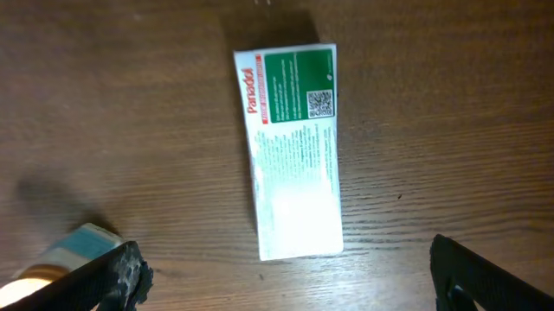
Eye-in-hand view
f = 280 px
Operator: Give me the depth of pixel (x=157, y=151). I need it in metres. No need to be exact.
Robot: 0.17 metres or so.
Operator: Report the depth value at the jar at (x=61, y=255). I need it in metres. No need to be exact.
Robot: Estimated at 0.15 metres.
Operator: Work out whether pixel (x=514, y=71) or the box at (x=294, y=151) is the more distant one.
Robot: Pixel (x=514, y=71) is the farther one.
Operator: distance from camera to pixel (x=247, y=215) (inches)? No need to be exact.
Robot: Roughly 7 inches.
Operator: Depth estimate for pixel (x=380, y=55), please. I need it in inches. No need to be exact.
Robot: I'd say 7 inches.
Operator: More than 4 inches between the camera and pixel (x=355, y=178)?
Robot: Yes
